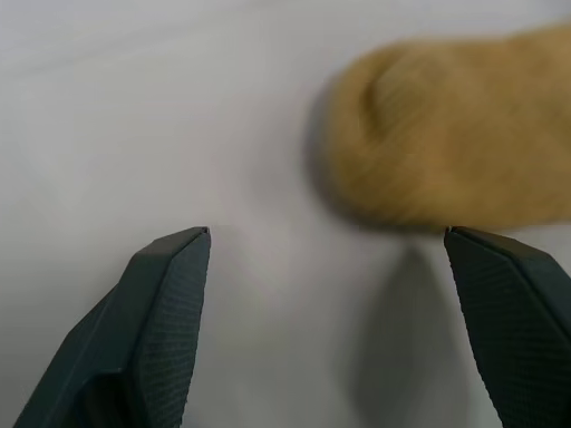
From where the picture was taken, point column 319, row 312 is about 101 mm away.
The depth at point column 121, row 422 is 61 mm.
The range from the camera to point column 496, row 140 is 109 mm.
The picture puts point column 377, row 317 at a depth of 101 mm.
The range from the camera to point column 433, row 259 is 107 mm.
